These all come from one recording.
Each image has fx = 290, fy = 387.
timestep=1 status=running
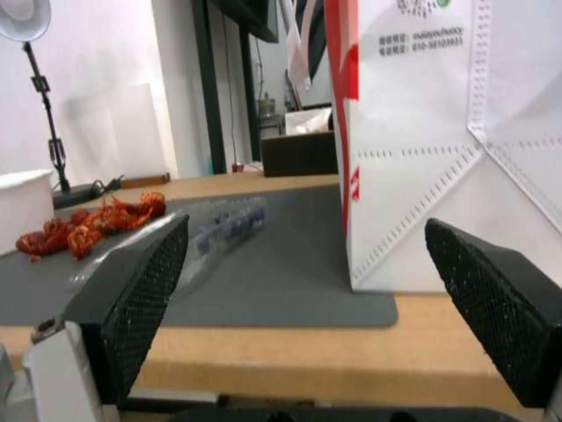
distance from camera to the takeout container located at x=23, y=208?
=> 19.4 inches
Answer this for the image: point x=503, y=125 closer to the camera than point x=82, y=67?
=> Yes
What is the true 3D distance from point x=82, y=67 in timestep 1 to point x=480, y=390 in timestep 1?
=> 44.7 inches
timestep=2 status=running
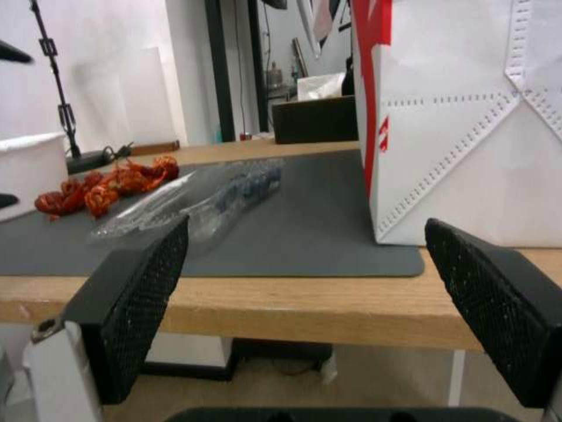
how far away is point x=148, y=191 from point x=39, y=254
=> 7.7 inches
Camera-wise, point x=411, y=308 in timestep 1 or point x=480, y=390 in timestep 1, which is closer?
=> Point x=480, y=390 in timestep 1
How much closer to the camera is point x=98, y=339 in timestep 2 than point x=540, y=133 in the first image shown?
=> 5.4 inches
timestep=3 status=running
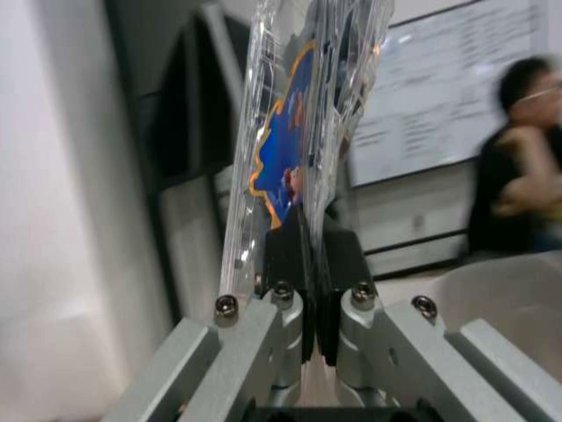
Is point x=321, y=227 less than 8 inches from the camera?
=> Yes
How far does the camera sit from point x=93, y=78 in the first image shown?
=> 35.6 inches
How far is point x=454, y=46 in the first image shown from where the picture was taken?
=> 8.0 inches
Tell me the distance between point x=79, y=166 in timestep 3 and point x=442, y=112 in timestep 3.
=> 98.0 inches
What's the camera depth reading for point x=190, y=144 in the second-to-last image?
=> 37.8 inches
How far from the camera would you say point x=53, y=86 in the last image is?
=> 24.5 inches
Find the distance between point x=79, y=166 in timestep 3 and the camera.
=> 26.0 inches
